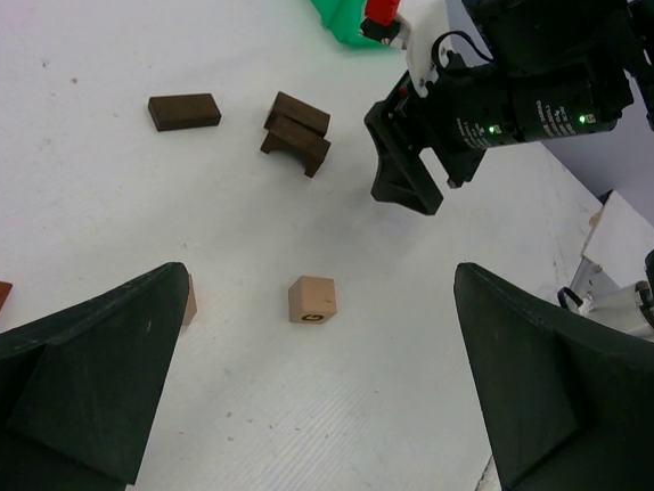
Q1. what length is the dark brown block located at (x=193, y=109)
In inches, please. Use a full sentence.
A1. In real life, the dark brown block located at (x=193, y=109) is about 2.4 inches long.

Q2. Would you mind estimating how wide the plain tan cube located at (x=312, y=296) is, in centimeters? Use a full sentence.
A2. The plain tan cube located at (x=312, y=296) has a width of 4.0 centimeters.

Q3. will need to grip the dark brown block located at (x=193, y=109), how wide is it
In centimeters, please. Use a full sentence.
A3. In reality, the dark brown block located at (x=193, y=109) is 3.1 centimeters wide.

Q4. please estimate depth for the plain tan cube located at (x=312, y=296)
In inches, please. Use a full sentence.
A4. Seen from the camera, the plain tan cube located at (x=312, y=296) lies at a depth of 14.0 inches.

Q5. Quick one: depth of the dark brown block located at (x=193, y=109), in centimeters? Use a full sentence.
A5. The distance between the lens and the dark brown block located at (x=193, y=109) is 42.2 centimeters.

